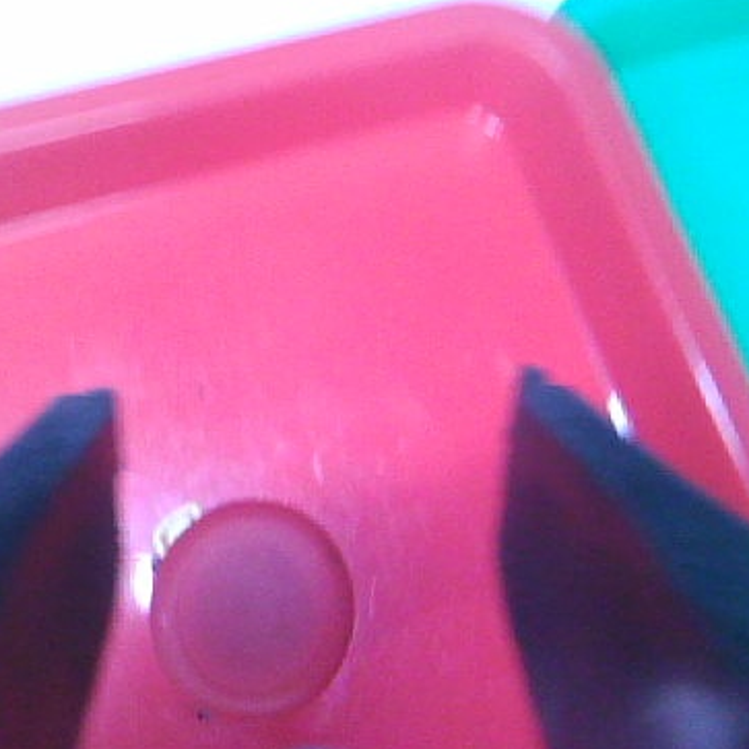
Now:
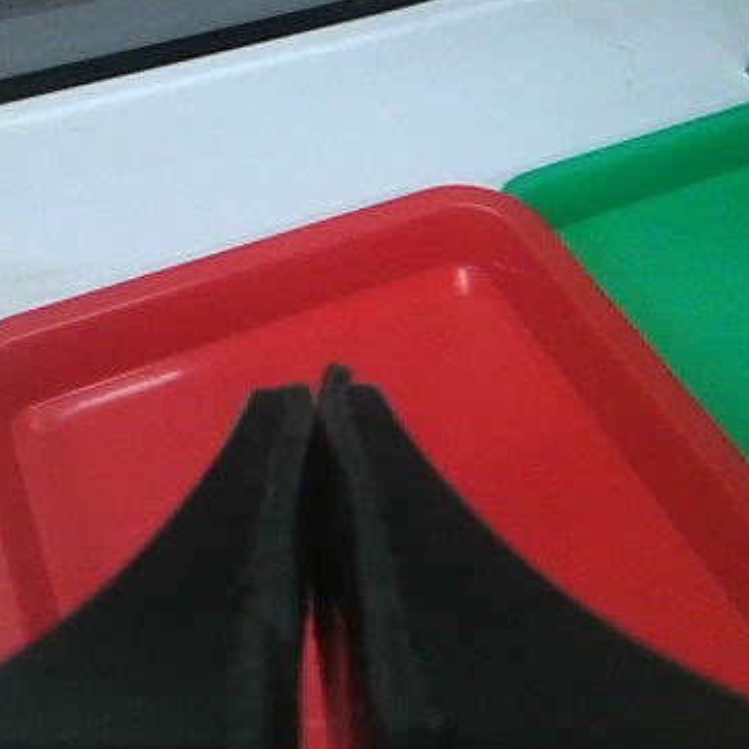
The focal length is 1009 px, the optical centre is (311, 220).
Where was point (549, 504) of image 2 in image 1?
hidden
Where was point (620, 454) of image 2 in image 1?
hidden
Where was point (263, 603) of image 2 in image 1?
on the gripper
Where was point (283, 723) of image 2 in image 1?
on the gripper
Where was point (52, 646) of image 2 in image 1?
on the gripper
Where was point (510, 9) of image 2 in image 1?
out of view
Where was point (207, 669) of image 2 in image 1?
on the gripper
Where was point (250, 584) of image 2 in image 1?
on the gripper
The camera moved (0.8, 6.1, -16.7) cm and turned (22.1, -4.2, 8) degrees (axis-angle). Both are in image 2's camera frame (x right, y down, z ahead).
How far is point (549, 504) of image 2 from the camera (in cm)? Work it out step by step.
In image 1: hidden, so can't triangulate
Depth ~ 38.0 cm
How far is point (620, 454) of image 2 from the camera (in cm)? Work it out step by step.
In image 1: hidden, so can't triangulate
Depth ~ 39.3 cm
